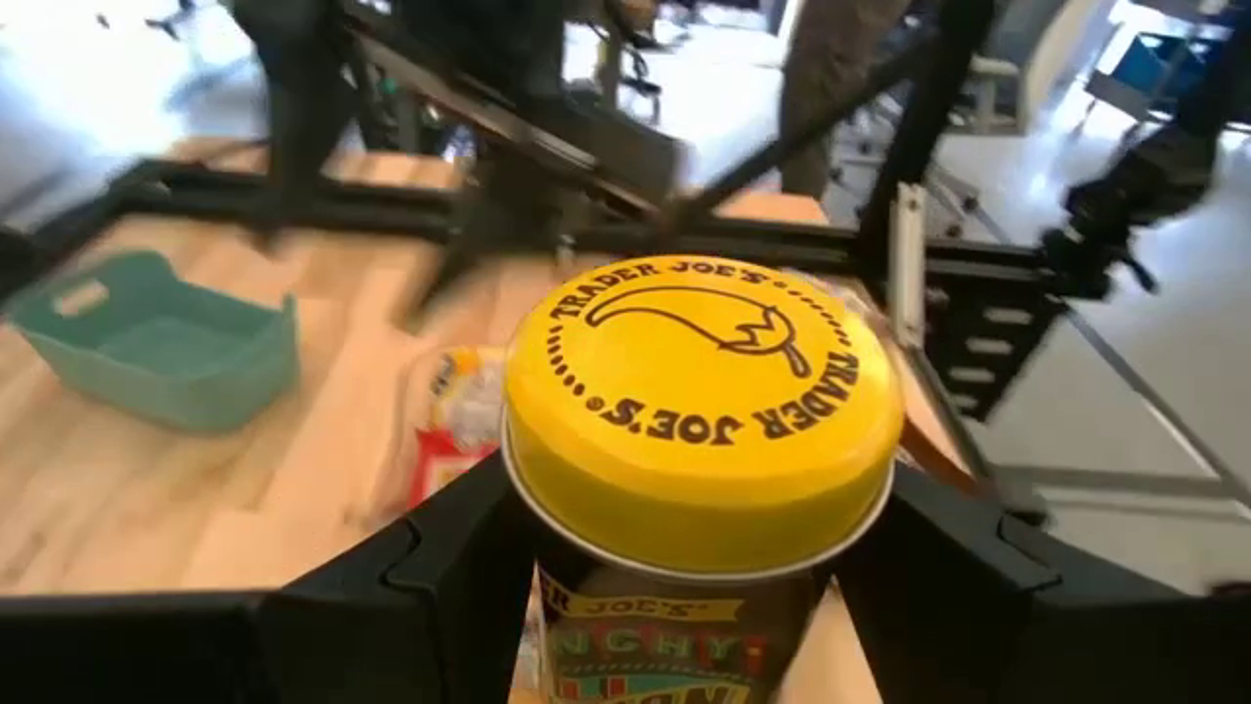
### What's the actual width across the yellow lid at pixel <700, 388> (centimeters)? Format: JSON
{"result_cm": 4.5}

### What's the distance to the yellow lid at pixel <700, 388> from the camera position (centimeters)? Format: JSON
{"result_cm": 6.9}

